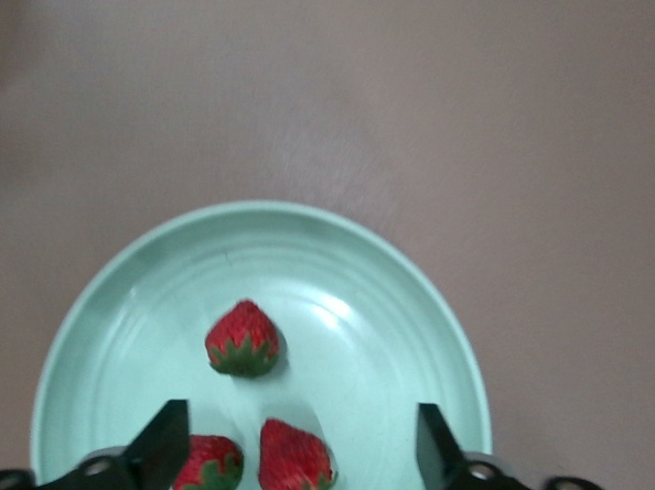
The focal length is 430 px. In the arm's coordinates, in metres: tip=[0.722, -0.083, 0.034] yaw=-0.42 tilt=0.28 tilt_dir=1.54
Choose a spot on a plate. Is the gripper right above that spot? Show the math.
Plate: at (415, 320)
Going straight down, the gripper lands at: (316, 415)
Error right in the image ≈ 0.047 m
Error up in the image ≈ 0.043 m
Image right, in the arm's axes = (cos(yaw), sin(yaw)) = (cos(-0.42), sin(-0.42)) = (0.913, -0.408)
Image up, in the arm's axes = (-sin(yaw), cos(yaw)) = (0.408, 0.913)
Move = error right * image right + error up * image up = 0.047 * (0.913, -0.408) + 0.043 * (0.408, 0.913) = (0.060, 0.020) m
Target = tip + move = (0.722, -0.083) + (0.060, 0.020) = (0.782, -0.063) m
Distance to move = sqrt(0.060^2 + 0.020^2) = 0.063 m
Lined up (within 0.02 m)? 0.063 >= 0.02, so no
